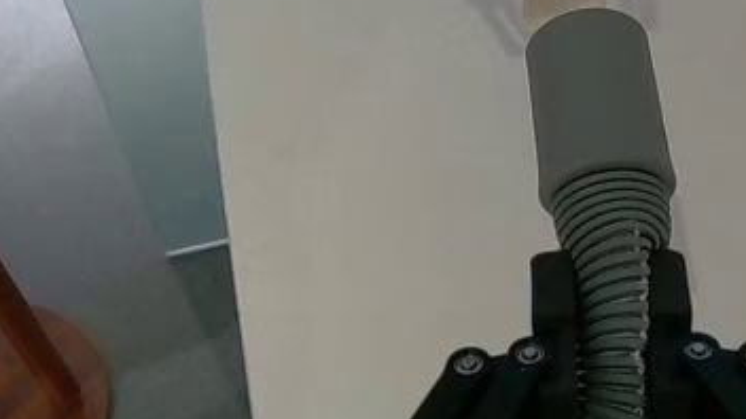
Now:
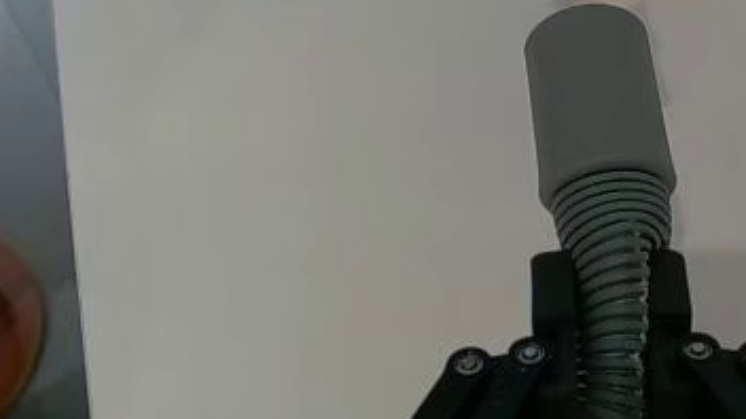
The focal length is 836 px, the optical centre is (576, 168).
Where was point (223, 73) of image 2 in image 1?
[350, 155]
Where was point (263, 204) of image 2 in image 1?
[390, 275]
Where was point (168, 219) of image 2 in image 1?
[303, 286]
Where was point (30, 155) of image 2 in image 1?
[106, 242]
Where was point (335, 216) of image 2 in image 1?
[456, 288]
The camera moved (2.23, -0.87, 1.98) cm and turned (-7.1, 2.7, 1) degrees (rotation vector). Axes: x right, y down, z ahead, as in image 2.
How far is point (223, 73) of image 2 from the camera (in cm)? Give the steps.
Match in image 1: (350, 155)
Lens distortion: small
Corrected for the turn = (350, 155) rotated by (7.1, -2.7, -1) degrees = (304, 54)
Shift in x = 304 - 223 = 81 px
Pixels from centre = 304 - 576 = -272 px
Depth = (focal length · move right - pixels from centre · move ahead) / shift = (836 · 2.23 - (-272) · 1.98) / 81 = (1864.28 - (-538.56)) / 81 = 2402.84 / 81 = 29.7 cm
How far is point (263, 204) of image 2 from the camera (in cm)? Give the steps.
Match in image 1: (390, 275)
Lens distortion: small
Corrected for the turn = (390, 275) rotated by (7.1, -2.7, -1) degrees = (351, 175)
Shift in x = 351 - 263 = 88 px
Pixels from centre = 351 - 576 = -225 px
Depth = (focal length · move right - pixels from centre · move ahead) / shift = (836 · 2.23 - (-225) · 1.98) / 88 = (1864.28 - (-445.5)) / 88 = 2309.78 / 88 = 26.2 cm
